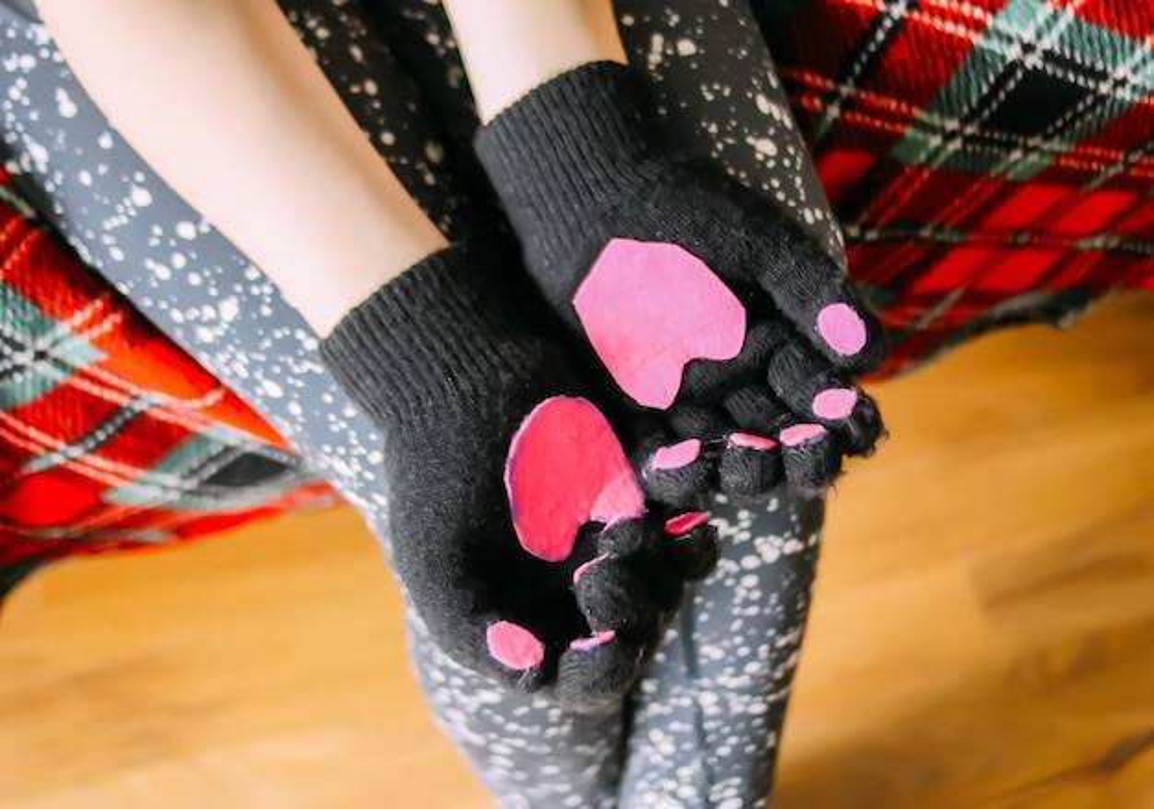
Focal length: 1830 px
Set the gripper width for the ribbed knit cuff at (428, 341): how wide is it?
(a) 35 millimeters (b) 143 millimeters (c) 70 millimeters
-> c
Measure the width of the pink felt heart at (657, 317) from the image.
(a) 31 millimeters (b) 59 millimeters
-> b
